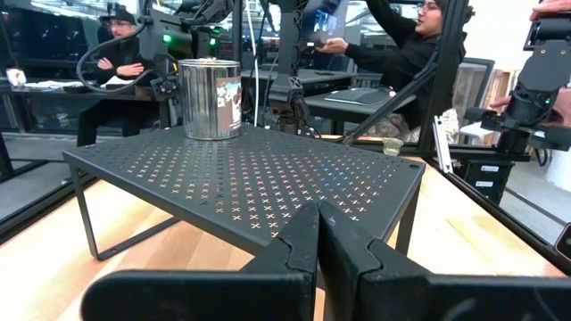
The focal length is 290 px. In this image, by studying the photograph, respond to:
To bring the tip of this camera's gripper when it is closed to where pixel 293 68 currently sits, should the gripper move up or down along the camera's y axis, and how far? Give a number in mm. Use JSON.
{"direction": "up", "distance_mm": 241}

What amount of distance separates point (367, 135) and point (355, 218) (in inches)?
29.41

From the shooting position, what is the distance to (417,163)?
287 millimetres

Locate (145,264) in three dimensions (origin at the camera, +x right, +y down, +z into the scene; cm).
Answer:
(-17.2, 12.2, 34.8)

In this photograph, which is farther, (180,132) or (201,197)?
(180,132)

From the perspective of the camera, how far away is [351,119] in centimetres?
118.8

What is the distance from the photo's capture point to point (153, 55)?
455 millimetres

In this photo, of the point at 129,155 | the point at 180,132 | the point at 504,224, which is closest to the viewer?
the point at 129,155

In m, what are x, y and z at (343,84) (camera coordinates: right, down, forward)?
(0.340, -0.482, 1.756)

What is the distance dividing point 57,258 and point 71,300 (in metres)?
0.09

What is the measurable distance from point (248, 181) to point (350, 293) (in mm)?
177

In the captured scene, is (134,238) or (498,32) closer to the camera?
(134,238)

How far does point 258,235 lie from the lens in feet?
0.56

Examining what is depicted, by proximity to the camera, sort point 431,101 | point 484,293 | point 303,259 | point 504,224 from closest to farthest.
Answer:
point 484,293 → point 303,259 → point 504,224 → point 431,101

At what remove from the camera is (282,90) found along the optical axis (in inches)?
27.02

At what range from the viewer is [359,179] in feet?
0.81

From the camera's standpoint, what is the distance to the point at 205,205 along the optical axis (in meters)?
0.20

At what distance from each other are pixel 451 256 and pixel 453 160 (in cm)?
46.6

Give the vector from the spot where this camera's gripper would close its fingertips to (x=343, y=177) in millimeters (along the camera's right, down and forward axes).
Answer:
(38, -7, 141)

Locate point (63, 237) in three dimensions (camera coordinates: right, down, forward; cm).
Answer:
(-30.4, 10.1, 38.7)

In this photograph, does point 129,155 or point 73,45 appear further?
point 73,45

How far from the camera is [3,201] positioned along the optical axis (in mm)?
2544

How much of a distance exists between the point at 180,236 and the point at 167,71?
10.23 inches

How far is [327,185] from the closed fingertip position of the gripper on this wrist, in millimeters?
125

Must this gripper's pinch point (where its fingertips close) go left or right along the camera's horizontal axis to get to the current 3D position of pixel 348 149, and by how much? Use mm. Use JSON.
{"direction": "right", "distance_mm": 57}

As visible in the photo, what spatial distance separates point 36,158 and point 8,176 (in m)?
0.43

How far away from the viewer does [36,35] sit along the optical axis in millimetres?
2990
